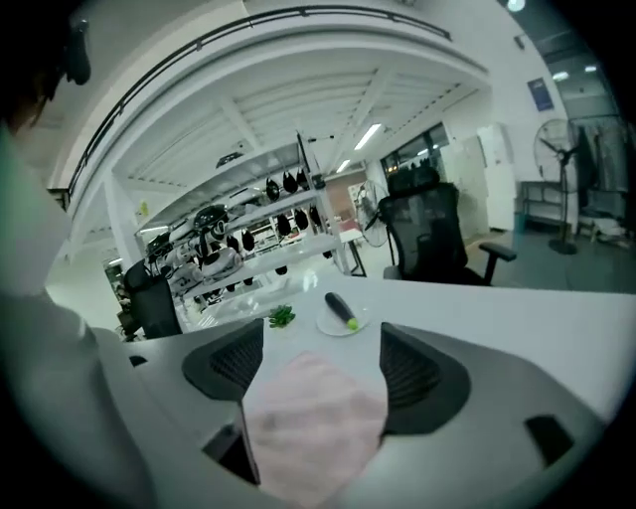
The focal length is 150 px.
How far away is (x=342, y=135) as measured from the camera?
2910 mm

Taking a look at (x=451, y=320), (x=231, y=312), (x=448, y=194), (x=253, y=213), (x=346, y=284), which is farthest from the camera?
(x=231, y=312)

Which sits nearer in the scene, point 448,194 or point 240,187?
point 448,194

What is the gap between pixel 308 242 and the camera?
4.808 ft

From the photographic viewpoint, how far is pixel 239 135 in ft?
5.989

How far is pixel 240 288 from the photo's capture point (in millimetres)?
1747

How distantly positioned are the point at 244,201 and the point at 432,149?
14.010 feet

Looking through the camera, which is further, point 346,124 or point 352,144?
point 352,144

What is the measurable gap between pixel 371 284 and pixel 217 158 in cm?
311.5

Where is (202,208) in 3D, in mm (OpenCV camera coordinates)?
(-1366, -496, 1455)

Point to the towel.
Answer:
(312, 422)

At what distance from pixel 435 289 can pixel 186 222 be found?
1744 millimetres

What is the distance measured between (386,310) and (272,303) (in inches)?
46.13

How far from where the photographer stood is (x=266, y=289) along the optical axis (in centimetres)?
164.4

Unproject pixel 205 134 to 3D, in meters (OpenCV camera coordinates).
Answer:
(-1.543, -1.572, 1.423)

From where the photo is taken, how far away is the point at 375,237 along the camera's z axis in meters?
1.673

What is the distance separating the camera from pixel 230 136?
173.4 centimetres

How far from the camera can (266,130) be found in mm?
1967
